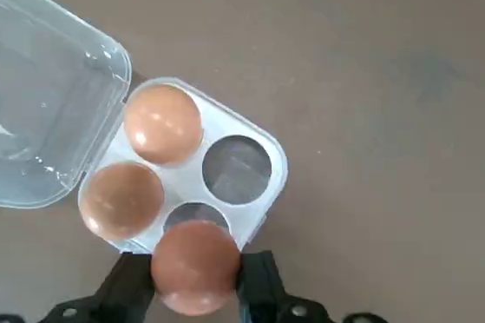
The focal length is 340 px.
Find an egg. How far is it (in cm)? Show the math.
Position in the image: (194, 266)
Endpoints: (195, 220), (195, 315)
Apparent size = 315 - 220 = 95 px
Real size: about 3.5 cm
Depth = focal length * real size / apparent size = 340 * 3.5 / 95 = 12.5 cm
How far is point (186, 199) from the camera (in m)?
0.200
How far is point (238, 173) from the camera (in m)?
0.225
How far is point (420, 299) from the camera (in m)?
0.228
